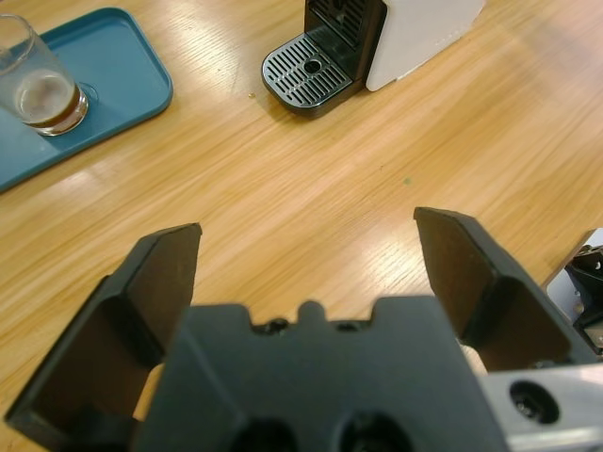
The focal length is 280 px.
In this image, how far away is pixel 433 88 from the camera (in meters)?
0.332

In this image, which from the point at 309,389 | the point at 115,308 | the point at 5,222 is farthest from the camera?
the point at 5,222

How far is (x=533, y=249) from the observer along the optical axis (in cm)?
28.8

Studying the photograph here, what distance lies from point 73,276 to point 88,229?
0.046 metres

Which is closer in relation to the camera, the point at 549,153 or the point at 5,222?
the point at 5,222

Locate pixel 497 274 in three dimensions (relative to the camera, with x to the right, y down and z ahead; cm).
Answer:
(4.9, 0.8, 7.2)

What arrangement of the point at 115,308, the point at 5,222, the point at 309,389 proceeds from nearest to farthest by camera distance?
the point at 309,389 → the point at 115,308 → the point at 5,222

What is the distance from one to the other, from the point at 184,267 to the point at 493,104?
393 mm

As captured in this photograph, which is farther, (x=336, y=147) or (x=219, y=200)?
(x=336, y=147)

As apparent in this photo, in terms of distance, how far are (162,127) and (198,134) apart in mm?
39

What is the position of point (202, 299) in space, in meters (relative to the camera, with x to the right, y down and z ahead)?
(-0.097, 0.051, 0.257)

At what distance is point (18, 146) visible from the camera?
281mm

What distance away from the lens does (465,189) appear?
0.301 metres

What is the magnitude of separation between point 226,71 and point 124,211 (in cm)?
19.4

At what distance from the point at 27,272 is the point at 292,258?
0.245 meters

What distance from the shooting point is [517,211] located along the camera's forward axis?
298 millimetres

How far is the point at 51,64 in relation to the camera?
0.785 feet

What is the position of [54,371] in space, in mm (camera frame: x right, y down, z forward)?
(-51, 25, 54)

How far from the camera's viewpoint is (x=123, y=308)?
0.239ft

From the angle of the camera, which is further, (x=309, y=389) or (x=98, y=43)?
(x=98, y=43)

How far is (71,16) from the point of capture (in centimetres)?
32.9

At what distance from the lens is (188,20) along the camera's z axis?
1.105 ft

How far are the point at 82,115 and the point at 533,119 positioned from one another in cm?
50.7
